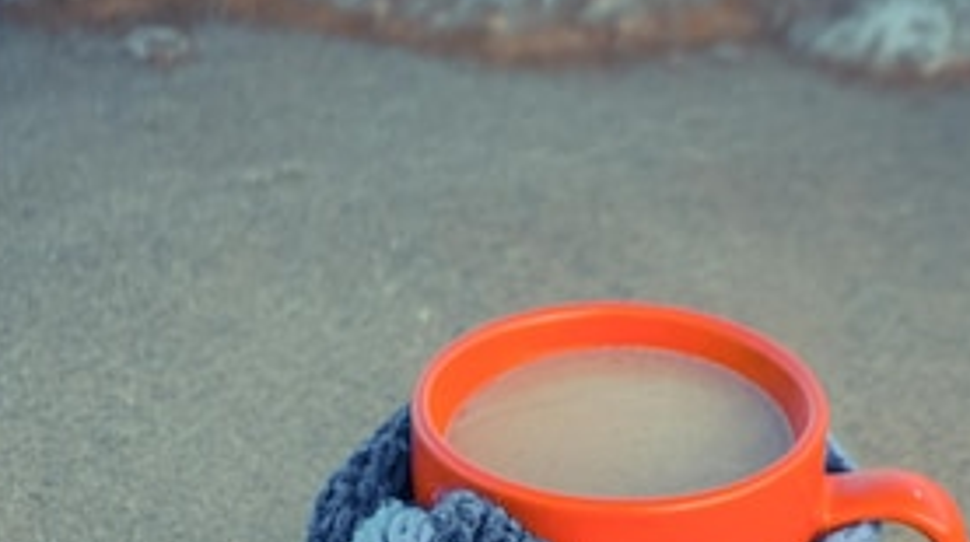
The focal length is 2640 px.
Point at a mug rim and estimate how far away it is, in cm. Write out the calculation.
Location: (614, 333)
Edges: (418, 386), (824, 393)
Size in pixels = √((824 - 418)² + (393 - 386)²) = 406 px
True size ≈ 8.9 cm
Depth = focal length · true size / size in pixels = 2640 · 8.9 / 406 = 57.9 cm
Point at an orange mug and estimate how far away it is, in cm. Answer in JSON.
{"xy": [698, 526], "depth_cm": 53.4}
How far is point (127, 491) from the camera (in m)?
0.71
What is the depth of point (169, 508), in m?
0.70
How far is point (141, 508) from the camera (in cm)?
70.4
